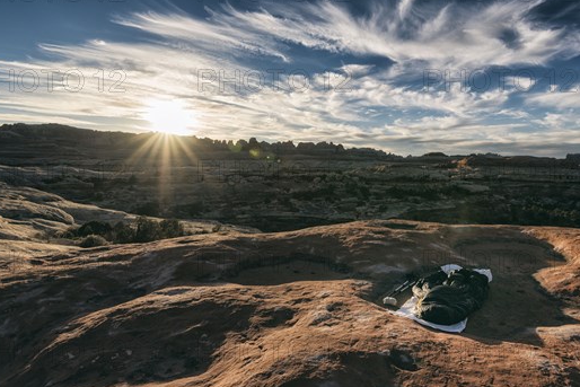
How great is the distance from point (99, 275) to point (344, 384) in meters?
7.10

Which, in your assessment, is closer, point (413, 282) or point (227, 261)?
point (413, 282)

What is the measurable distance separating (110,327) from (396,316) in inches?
194

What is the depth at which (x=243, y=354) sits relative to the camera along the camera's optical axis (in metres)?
5.14

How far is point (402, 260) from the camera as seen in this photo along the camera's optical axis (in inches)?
353

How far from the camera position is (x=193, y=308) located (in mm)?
6784

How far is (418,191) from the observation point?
4089 cm

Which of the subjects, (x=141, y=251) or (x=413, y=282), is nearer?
(x=413, y=282)

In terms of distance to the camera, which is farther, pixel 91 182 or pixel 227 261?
pixel 91 182

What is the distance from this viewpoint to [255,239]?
10965 mm

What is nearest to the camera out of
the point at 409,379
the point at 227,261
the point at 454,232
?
the point at 409,379

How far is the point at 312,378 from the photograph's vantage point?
4.06 metres

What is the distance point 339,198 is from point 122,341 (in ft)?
108

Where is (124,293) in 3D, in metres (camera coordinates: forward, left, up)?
(8.22, 3.65, -2.24)

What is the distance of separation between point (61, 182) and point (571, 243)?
47.8 m

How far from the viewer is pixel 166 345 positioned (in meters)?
5.81

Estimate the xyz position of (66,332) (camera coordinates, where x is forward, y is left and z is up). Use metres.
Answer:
(6.65, 3.99, -2.49)

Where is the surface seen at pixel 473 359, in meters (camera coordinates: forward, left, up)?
(4.38, -2.29, -2.07)

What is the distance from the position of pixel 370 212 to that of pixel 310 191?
9.89m

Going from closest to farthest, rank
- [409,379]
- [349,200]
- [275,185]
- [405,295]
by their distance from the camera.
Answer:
[409,379] → [405,295] → [349,200] → [275,185]

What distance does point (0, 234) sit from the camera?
636 inches

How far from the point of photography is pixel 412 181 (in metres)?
52.8

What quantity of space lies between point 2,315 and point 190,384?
5176 millimetres
